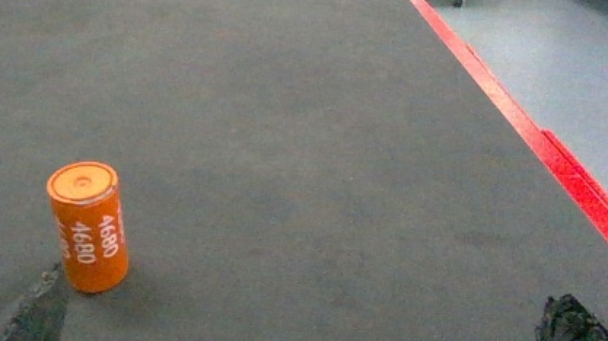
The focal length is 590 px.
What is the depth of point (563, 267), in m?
0.438
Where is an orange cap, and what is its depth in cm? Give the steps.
Location: (88, 229)
Opposite edges: (77, 161), (107, 291)
Span in the image = √((107 − 77)² + (291 − 161)²) = 133 px
True span ≈ 9.2 cm
Depth = focal length × true span / span in the image = 590 × 9.2 / 133 = 40.8 cm
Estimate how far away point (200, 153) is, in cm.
57.6
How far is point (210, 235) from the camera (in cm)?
46.3
